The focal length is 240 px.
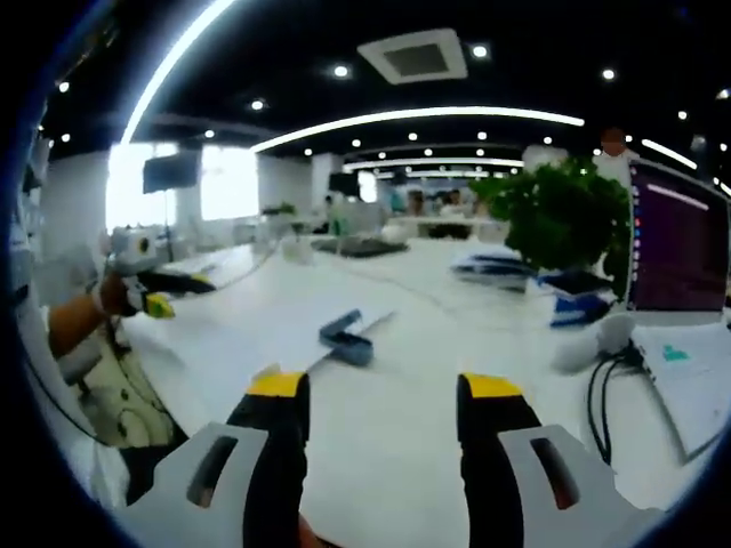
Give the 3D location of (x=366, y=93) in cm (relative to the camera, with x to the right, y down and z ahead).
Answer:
(-20.2, -273.9, 312.9)

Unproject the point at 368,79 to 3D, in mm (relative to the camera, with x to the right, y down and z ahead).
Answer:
(-149, -2657, 2701)

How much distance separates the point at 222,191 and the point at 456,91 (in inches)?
182.65

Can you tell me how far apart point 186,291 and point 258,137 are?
5643 millimetres

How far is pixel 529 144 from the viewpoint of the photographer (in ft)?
14.10

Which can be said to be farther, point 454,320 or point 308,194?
point 308,194

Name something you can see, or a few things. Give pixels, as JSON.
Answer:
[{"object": "monitor", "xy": [680, 246]}, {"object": "dark ceiling", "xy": [343, 34]}]

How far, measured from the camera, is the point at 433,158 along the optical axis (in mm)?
5249

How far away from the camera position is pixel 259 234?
3.018 feet

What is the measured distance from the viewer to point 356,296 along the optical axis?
0.45 m

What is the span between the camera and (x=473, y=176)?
5.10 metres

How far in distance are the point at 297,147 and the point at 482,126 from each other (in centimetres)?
448.7

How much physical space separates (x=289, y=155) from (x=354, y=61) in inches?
150.97

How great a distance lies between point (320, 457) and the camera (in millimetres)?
130

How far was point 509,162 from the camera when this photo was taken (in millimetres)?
4926

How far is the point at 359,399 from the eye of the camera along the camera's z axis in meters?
0.20

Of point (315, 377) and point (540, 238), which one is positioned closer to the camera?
point (315, 377)

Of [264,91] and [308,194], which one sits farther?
[308,194]
